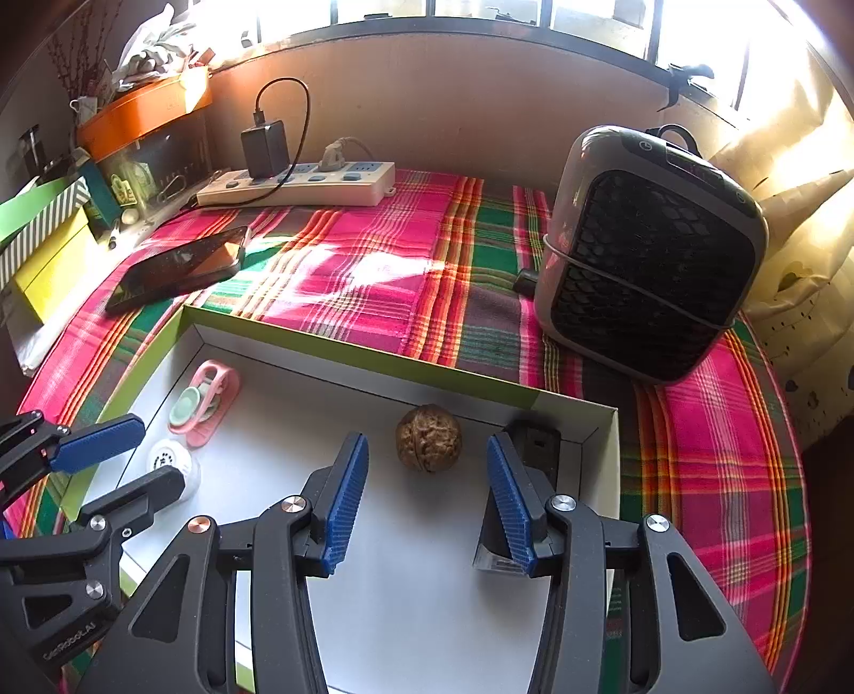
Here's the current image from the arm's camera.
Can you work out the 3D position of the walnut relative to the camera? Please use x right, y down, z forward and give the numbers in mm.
(1, 30, 128)
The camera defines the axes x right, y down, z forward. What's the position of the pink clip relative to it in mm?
(-104, 11, 150)
